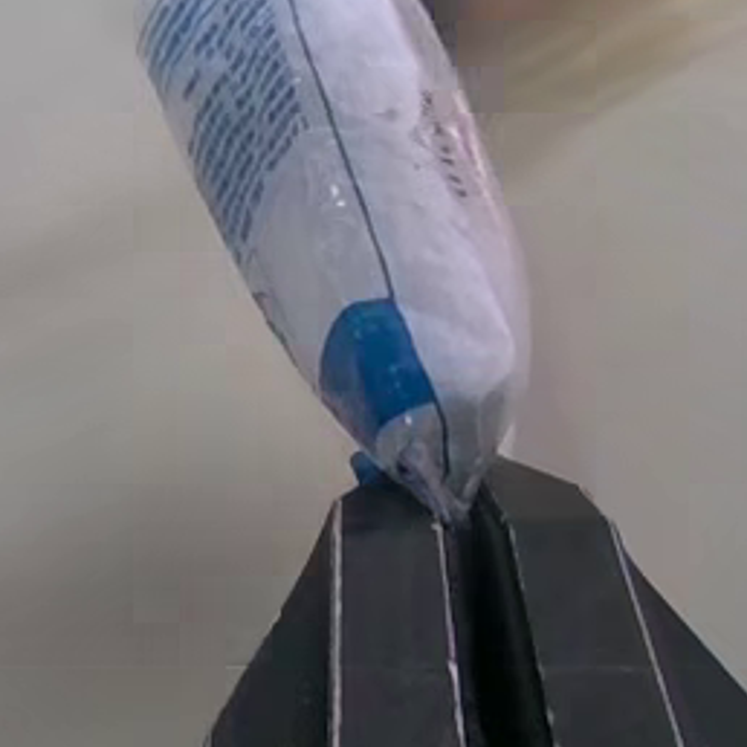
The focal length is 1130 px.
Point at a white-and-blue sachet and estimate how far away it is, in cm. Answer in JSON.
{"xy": [334, 178], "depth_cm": 9.4}
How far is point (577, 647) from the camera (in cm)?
6.8
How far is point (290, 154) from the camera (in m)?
0.097
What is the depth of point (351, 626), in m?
0.070
